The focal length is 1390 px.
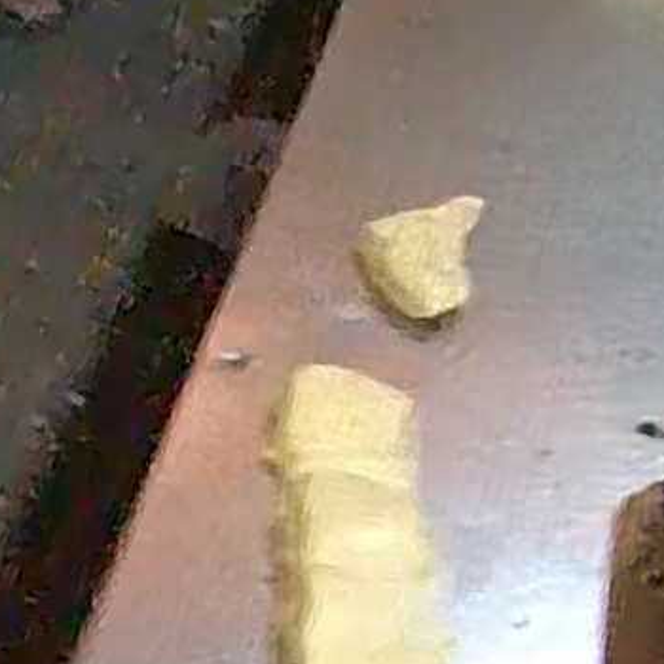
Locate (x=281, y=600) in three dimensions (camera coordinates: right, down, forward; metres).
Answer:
(-0.020, 0.105, 0.538)

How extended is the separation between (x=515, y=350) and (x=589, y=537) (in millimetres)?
114

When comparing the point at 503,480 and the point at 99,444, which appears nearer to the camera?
the point at 99,444

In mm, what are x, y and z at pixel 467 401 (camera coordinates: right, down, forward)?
(61, 31, 628)

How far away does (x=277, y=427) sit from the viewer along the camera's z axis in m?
0.599

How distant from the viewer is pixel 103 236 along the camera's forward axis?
0.437 meters

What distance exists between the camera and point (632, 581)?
22.20 inches

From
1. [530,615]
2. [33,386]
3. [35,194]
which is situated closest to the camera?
[35,194]

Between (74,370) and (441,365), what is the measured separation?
8.67 inches

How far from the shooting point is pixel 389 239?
0.684 meters

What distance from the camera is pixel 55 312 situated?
465 millimetres

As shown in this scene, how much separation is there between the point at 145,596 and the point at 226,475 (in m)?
0.067

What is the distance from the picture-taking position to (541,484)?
60.0 cm

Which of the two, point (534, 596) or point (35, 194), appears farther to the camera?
point (534, 596)

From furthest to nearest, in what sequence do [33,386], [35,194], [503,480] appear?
1. [503,480]
2. [33,386]
3. [35,194]

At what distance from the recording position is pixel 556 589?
556 mm

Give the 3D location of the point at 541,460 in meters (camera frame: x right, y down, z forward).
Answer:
(0.092, 0.056, 0.607)

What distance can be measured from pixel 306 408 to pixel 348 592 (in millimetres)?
96

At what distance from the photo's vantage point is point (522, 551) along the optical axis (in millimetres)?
566

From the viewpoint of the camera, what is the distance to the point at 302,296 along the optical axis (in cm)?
69.3

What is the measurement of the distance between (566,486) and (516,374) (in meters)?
0.070

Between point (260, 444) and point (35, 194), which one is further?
point (260, 444)

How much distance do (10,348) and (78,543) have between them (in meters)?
0.086
